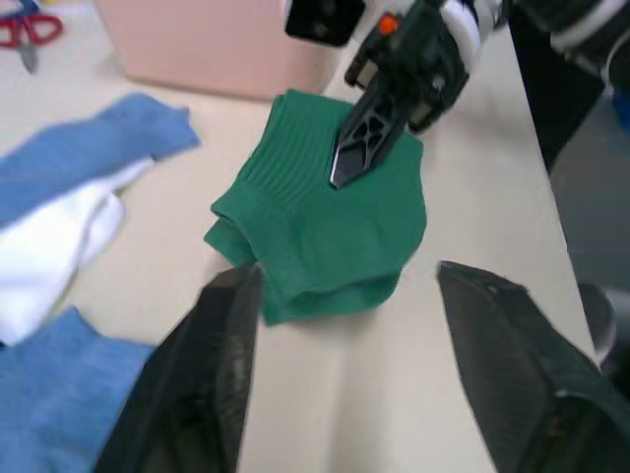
Of the two, the spot at x=139, y=217 and the spot at x=506, y=94, which one is farther back? Answer in a sentence.
I'd go with the spot at x=506, y=94.
What's the camera depth reading for the spot at x=70, y=227? Answer in a sentence.
The camera is 23.8 centimeters from the spot at x=70, y=227.
So how far away from us is the spot at x=489, y=329 in this picture? Answer in a sentence.
I'd say 7.1 centimeters.
